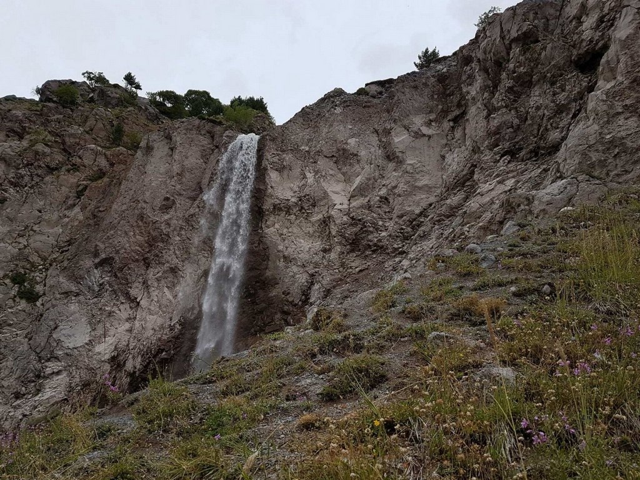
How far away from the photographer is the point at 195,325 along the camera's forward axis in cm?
1783

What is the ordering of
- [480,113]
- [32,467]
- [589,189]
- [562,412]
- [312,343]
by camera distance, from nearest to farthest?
[562,412] → [32,467] → [312,343] → [589,189] → [480,113]

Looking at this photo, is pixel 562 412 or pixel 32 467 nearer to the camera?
pixel 562 412

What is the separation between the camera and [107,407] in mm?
6199

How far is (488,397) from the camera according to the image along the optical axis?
2.89 m

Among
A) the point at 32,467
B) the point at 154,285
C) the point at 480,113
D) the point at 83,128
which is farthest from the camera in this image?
the point at 83,128

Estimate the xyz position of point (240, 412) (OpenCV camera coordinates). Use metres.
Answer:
(-0.88, 1.92, 4.20)

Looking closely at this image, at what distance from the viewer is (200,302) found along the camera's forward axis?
61.2 ft

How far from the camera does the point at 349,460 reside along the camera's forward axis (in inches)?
89.7

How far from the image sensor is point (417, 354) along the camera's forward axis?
188 inches

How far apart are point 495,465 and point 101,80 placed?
5442cm

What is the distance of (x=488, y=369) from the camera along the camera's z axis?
11.6 feet

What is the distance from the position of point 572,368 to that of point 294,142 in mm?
20976

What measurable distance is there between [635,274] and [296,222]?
52.8ft

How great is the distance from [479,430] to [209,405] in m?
3.40

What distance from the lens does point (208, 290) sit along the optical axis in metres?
18.9

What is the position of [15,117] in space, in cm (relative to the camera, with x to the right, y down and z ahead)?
(-2123, -857, 2636)

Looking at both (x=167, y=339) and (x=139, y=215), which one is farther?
(x=139, y=215)

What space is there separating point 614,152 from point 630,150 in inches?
13.7

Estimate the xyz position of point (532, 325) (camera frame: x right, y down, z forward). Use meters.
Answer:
(2.35, 0.94, 4.18)

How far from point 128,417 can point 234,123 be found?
25606mm

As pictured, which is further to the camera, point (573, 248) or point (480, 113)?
point (480, 113)

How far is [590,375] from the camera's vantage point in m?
2.65
